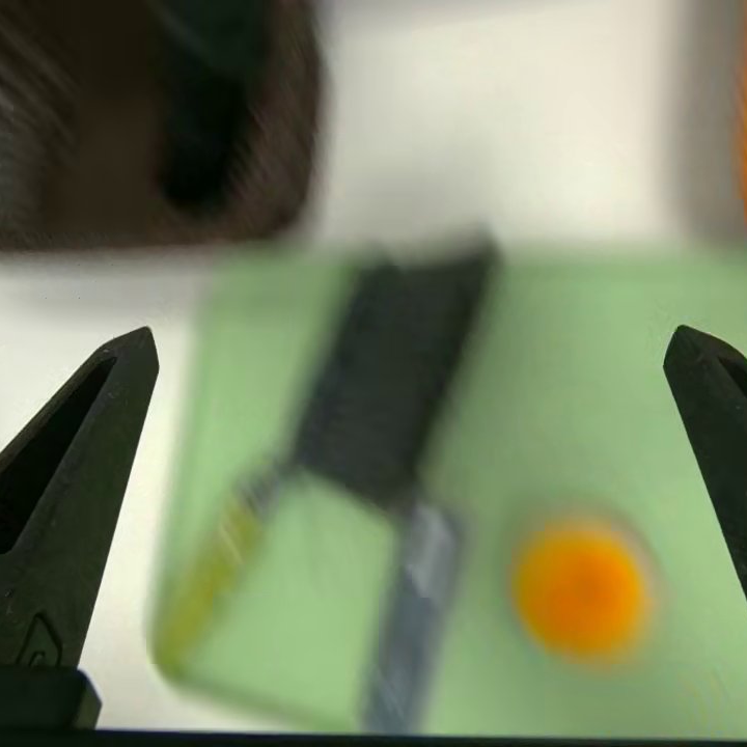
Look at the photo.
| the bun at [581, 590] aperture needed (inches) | 2.2 |
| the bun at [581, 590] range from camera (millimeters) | 293 |
